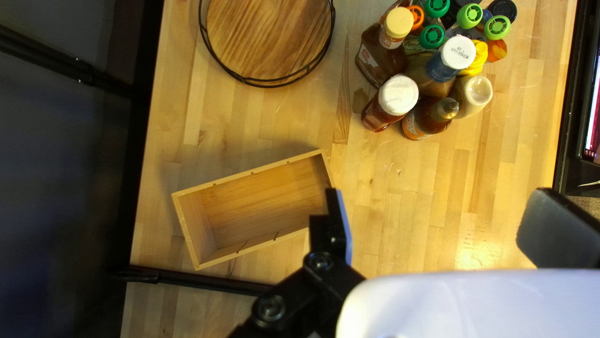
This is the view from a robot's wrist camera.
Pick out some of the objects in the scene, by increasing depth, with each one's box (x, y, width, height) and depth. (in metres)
1. bottle with white cap: [426, 35, 51, 48], 0.403 m
2. sauce bottle: [404, 35, 72, 64], 0.443 m
3. bottle with green cap: [419, 25, 25, 24], 0.457 m
4. sauce bottle: [403, 25, 41, 32], 0.457 m
5. bottle with green cap: [484, 15, 27, 25], 0.465 m
6. sauce bottle: [361, 74, 58, 58], 0.466 m
7. sauce bottle: [449, 76, 44, 43], 0.477 m
8. yellow mustard bottle: [458, 39, 30, 37], 0.482 m
9. brown bottle: [402, 97, 57, 43], 0.482 m
10. sauce bottle: [355, 7, 58, 81], 0.501 m
11. round wooden tray: [199, 0, 136, 88], 0.598 m
12. wooden box: [172, 150, 160, 120], 0.615 m

